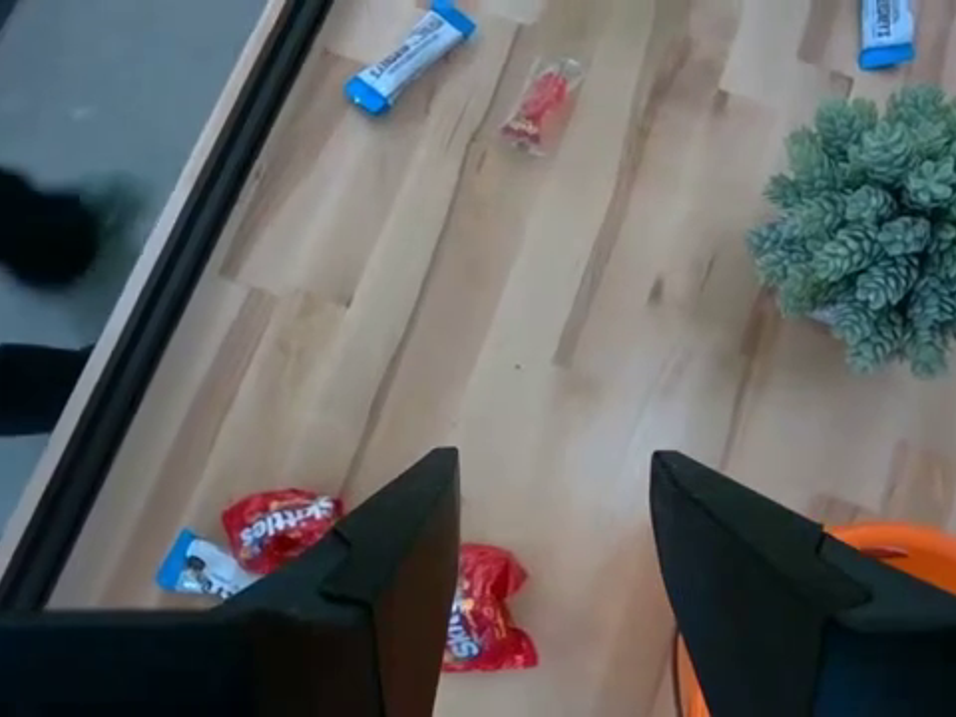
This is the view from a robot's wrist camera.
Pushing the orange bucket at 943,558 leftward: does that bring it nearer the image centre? Yes.
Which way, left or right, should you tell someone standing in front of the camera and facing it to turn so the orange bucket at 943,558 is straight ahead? Left.
